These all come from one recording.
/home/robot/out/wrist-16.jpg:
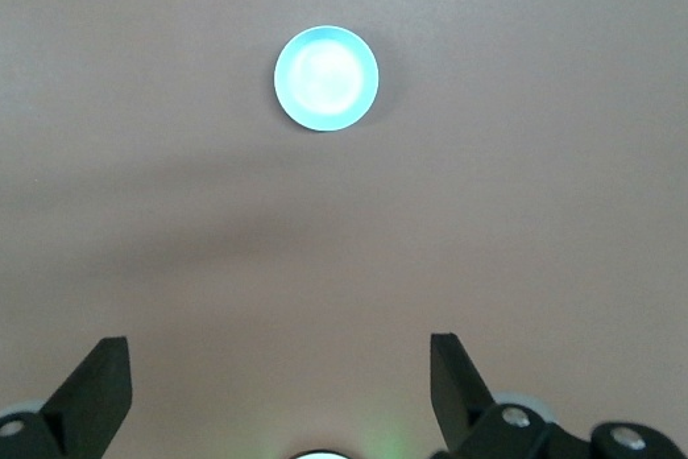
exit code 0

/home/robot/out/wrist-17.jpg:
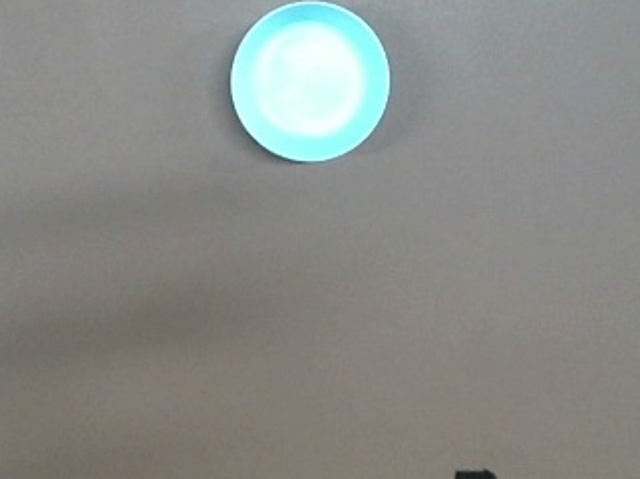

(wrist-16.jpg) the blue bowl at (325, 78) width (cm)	12.5
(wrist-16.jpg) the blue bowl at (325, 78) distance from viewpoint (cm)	62.2
